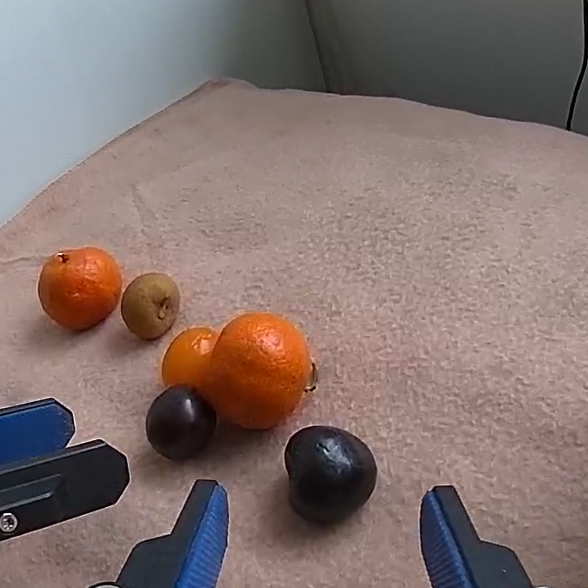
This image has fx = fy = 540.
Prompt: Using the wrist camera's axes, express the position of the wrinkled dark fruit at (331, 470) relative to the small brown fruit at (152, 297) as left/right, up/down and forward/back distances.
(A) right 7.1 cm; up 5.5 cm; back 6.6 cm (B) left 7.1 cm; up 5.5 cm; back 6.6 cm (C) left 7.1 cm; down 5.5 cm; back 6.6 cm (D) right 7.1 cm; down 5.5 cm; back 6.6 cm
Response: (D) right 7.1 cm; down 5.5 cm; back 6.6 cm

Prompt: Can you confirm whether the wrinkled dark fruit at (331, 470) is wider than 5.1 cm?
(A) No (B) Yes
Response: (A) No

